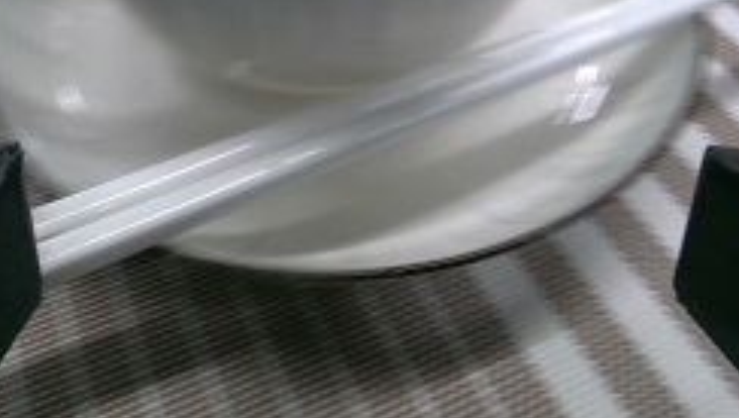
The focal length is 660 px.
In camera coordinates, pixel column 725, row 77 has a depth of 19 cm.
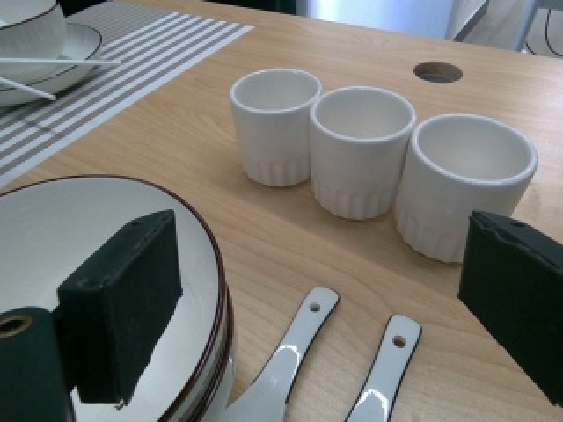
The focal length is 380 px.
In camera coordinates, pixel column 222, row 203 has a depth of 28 cm.
